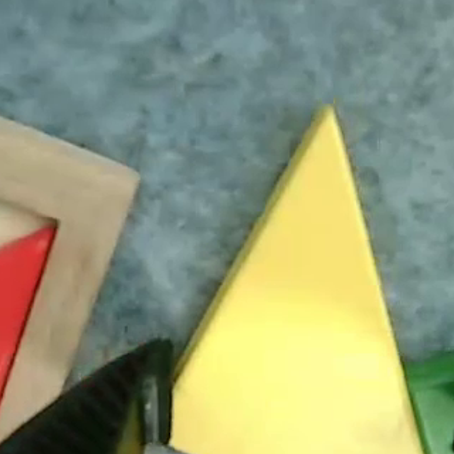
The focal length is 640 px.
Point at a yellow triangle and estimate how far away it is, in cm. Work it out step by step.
Position in the image: (292, 396)
Opposite edges: (178, 378), (389, 324)
Apparent size = sqrt((389 - 178)**2 + (378 - 324)**2) = 218 px
True size ~ 3.8 cm
Distance = focal length * true size / apparent size = 640 * 3.8 / 218 = 11.2 cm
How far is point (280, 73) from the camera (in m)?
0.104
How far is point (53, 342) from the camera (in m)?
0.115
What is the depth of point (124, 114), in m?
0.107
